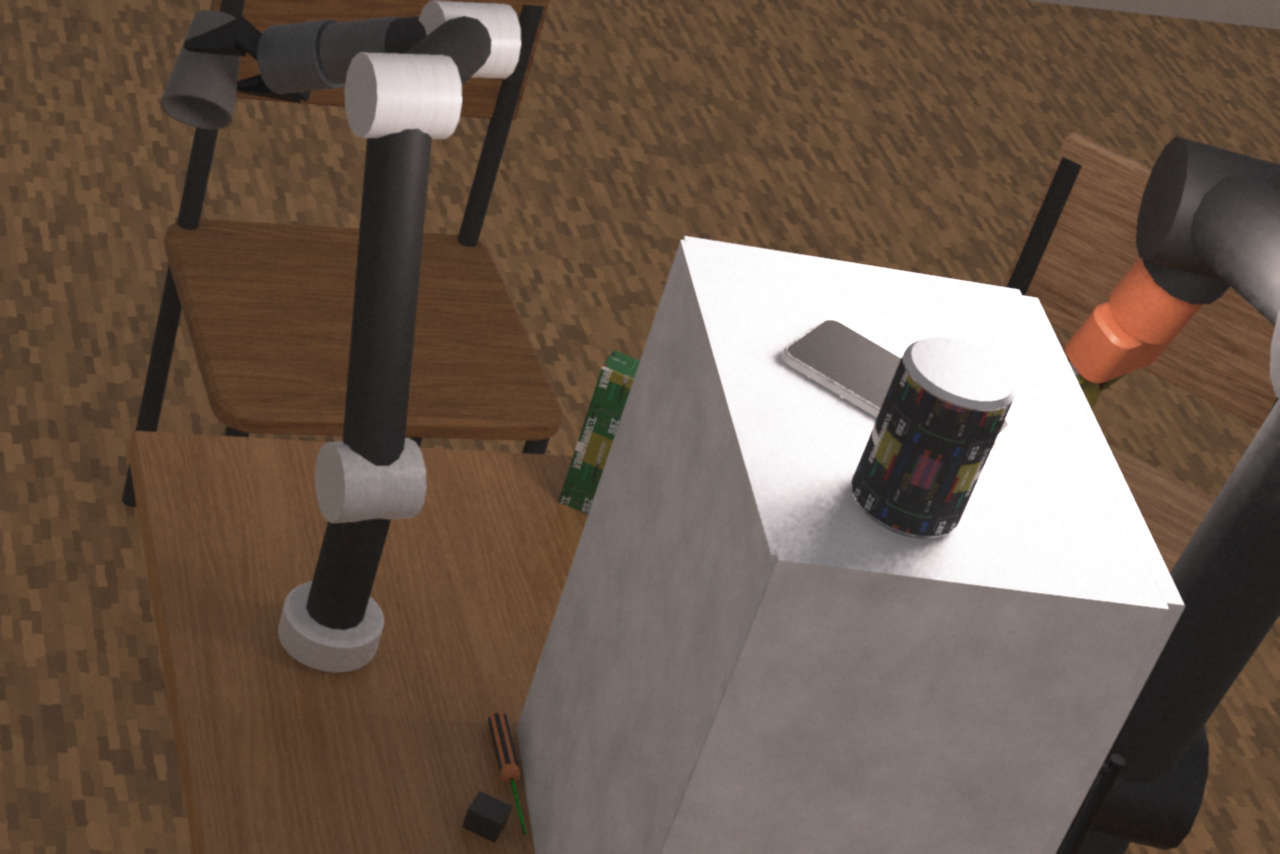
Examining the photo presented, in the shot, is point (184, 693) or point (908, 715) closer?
point (908, 715)

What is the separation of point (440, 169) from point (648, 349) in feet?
8.574

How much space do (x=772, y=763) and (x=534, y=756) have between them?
41.6cm

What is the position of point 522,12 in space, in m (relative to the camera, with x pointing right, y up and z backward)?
(-0.148, 0.523, -3.118)

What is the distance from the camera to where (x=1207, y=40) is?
5855 millimetres

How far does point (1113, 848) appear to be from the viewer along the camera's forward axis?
6.333 ft

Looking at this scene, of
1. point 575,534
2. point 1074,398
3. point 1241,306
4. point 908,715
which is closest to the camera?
point 908,715

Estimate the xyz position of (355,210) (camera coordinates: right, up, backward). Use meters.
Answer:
(-0.482, 0.367, -4.194)

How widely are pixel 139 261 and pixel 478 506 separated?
5.796ft

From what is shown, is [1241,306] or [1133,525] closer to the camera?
[1133,525]

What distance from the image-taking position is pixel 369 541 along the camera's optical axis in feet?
6.519

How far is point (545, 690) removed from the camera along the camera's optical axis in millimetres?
1980

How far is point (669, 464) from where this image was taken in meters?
1.735

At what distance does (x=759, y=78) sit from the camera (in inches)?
198.00

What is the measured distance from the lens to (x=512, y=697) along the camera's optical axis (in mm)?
2084

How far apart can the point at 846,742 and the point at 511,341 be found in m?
1.608

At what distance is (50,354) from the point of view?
363.9cm
